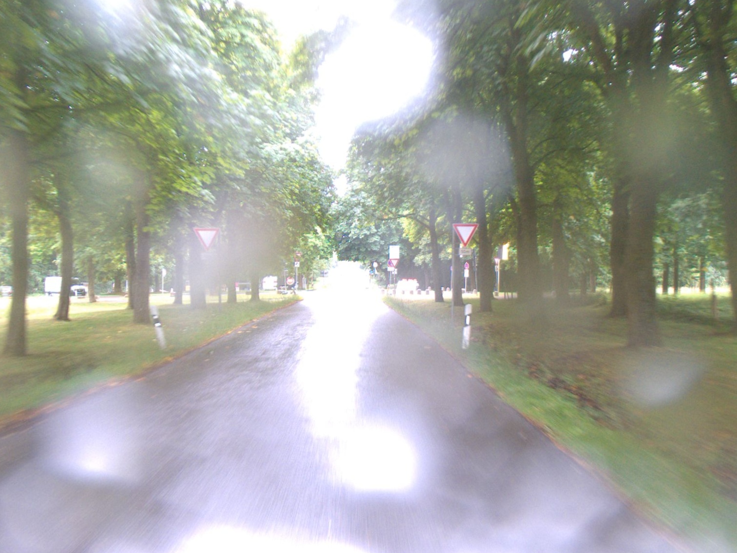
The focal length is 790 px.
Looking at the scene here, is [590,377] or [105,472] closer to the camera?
[105,472]

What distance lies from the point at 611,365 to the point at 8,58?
35.3 ft

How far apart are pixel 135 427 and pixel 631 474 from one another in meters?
4.95

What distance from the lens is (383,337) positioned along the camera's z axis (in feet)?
62.7

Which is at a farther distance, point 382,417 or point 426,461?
point 382,417

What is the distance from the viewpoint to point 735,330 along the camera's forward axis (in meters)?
21.0

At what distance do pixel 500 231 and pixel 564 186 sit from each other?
21.8 m

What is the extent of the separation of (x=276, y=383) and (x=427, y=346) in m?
6.69

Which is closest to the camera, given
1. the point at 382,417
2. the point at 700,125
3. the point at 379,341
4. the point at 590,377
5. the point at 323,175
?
the point at 382,417

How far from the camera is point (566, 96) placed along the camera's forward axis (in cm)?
2401

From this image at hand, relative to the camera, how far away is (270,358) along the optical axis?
1478cm

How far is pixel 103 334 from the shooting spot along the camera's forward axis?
2300 cm

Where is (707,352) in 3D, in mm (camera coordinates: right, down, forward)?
(6996, 1481, 16180)

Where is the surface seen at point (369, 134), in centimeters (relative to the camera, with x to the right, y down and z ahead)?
(5, -450, 2622)

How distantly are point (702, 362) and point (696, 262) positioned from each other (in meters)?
37.0

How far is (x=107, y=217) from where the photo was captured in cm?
3534

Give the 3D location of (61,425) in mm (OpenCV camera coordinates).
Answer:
(-3430, 1582, 8804)

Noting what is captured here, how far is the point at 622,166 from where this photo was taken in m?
24.2

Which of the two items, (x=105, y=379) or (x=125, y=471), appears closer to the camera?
(x=125, y=471)

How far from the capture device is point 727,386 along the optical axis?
444 inches

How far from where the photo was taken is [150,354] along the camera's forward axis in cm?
1484

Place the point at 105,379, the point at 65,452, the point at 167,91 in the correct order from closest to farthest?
1. the point at 65,452
2. the point at 105,379
3. the point at 167,91

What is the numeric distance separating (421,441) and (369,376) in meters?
4.59
